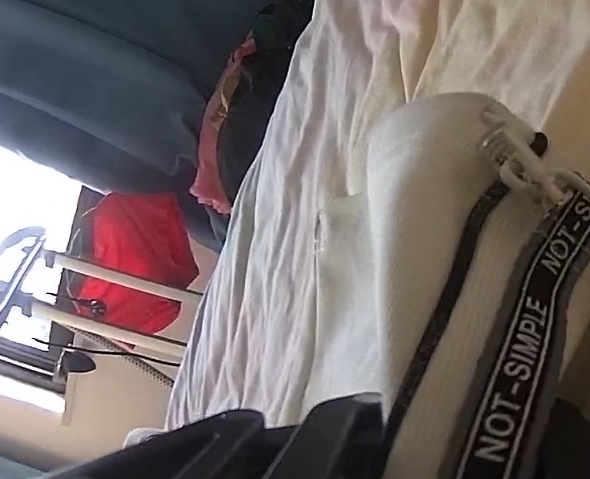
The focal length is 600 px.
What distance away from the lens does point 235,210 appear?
25.64 inches

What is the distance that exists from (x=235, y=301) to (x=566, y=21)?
15.71 inches

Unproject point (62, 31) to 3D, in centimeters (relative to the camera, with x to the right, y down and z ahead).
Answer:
(-64.3, -53.0, 143.4)

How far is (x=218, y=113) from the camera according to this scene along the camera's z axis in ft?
4.561

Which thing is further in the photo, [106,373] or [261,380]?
[106,373]

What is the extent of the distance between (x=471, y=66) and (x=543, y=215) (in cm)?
17.1

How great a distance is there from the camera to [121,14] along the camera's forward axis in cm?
146.5

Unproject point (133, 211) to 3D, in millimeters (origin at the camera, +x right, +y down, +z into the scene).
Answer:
(-378, -61, 1350)

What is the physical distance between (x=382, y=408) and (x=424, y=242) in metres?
0.033

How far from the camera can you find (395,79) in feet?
1.172

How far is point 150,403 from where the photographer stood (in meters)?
1.864

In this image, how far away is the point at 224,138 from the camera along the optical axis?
1.127 meters

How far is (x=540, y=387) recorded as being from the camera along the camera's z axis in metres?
0.086

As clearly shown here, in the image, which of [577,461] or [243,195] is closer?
[577,461]

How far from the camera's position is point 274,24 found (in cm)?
116.3

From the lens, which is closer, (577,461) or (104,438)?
(577,461)

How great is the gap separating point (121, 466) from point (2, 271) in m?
1.362
